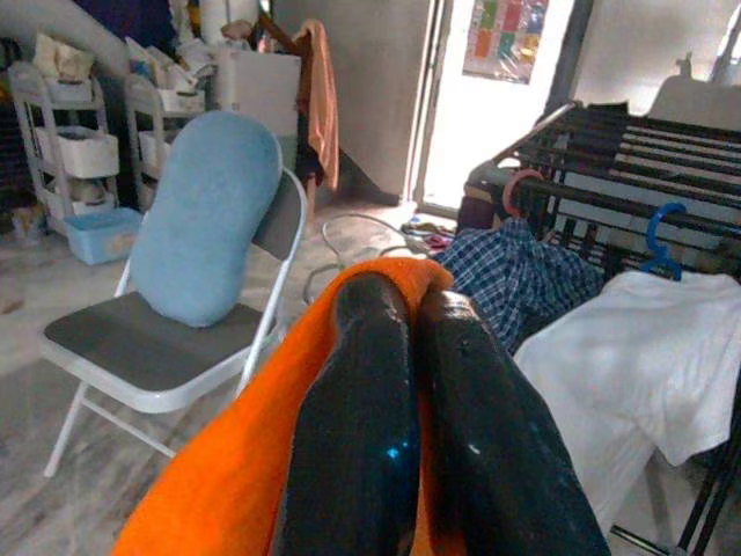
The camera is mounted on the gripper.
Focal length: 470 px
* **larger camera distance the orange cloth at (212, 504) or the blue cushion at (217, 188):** The blue cushion.
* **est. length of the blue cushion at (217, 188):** 45.8 cm.
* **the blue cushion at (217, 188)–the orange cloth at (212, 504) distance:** 97.1 cm.
